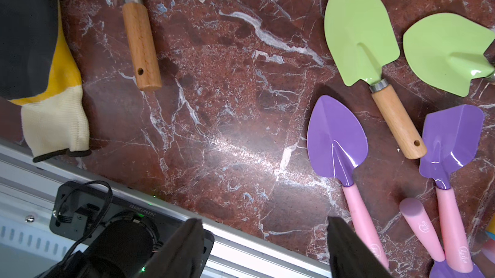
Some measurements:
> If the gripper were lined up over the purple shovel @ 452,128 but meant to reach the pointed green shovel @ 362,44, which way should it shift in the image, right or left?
left
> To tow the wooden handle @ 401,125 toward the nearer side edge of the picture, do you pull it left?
no
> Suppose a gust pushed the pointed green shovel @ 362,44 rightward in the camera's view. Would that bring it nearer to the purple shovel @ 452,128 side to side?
yes
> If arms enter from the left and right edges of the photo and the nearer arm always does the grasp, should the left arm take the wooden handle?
no
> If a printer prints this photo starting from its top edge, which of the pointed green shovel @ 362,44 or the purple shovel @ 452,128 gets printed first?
the pointed green shovel
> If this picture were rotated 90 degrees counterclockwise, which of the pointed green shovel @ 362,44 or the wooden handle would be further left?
the pointed green shovel
